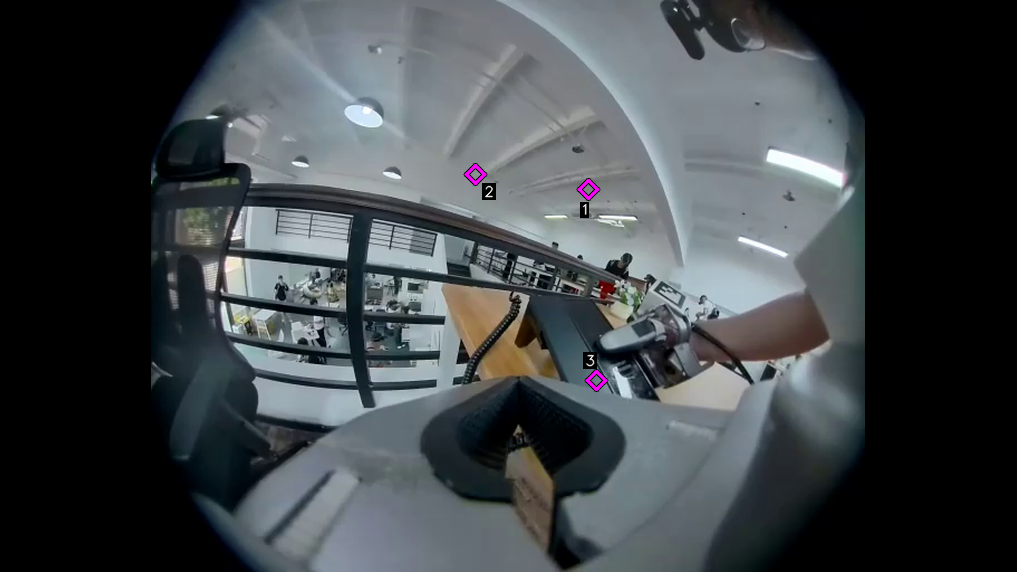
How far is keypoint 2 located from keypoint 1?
4.08 m
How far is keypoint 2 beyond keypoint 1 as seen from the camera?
1.30 m
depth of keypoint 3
0.17 m
